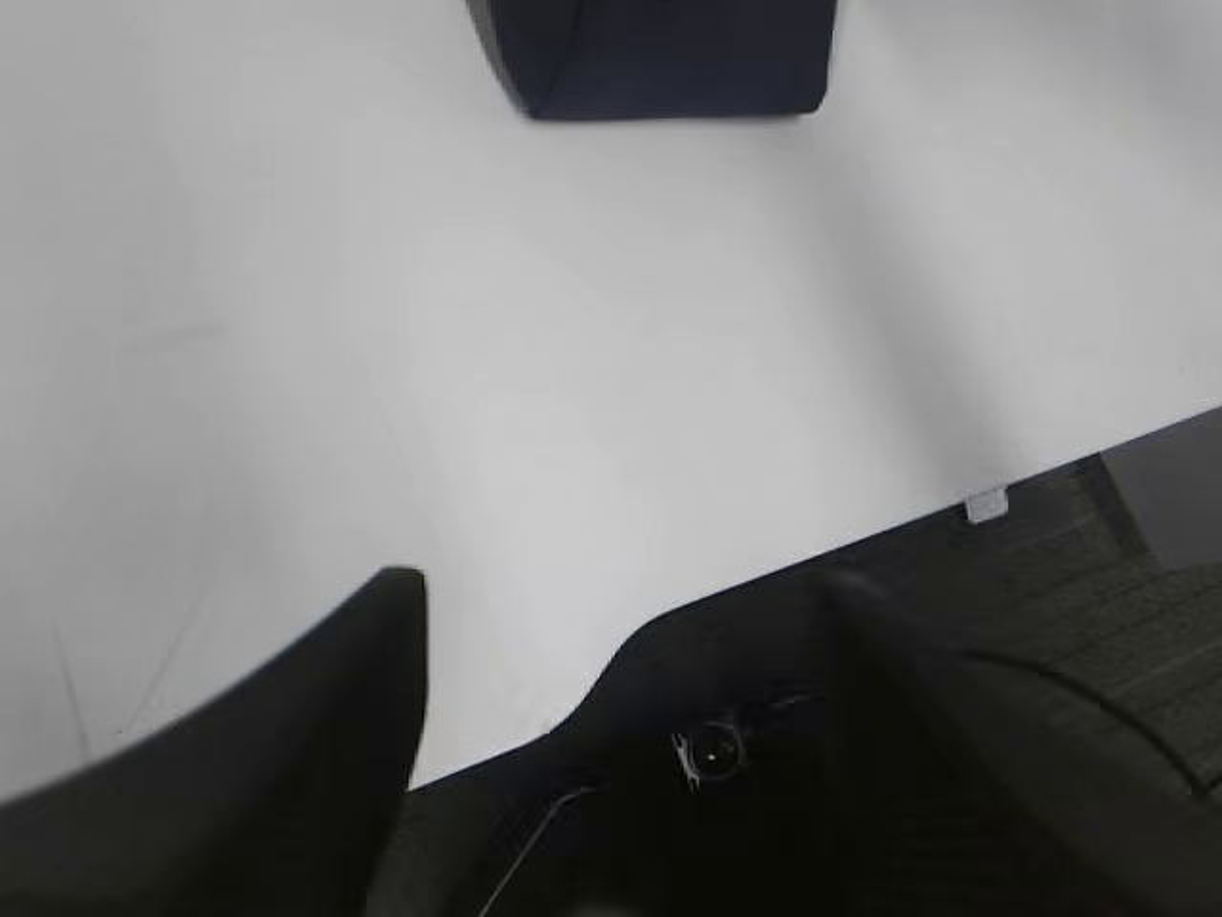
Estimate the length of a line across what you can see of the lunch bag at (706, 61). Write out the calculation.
True size ~ 14.2 cm
Edge pixels: (489, 61), (829, 61)
Size in the image = 829 - 489 = 340 px
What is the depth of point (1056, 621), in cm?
120.4
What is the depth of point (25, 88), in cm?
36.0
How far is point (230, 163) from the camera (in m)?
0.37
